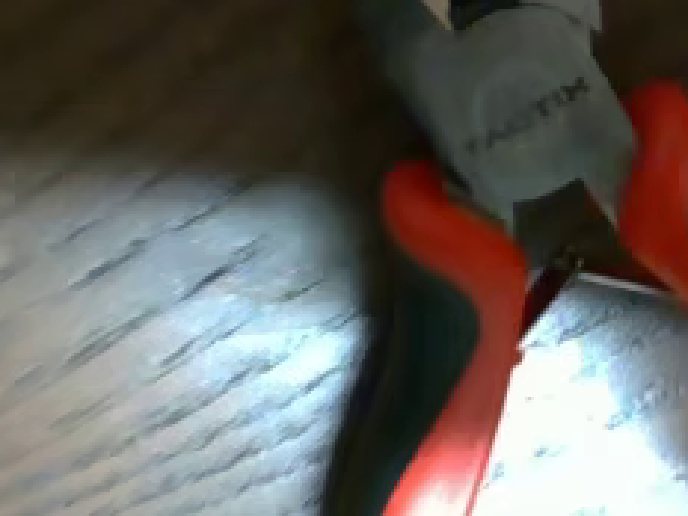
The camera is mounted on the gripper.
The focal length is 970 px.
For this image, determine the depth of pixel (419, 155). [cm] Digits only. 8.3
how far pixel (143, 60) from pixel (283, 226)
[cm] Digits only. 1.9
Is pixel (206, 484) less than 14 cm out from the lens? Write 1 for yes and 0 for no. 1
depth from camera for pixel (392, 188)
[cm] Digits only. 8.1
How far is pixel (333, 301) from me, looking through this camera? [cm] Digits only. 9.1
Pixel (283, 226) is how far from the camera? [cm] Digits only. 8.7
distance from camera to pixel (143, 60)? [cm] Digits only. 7.8
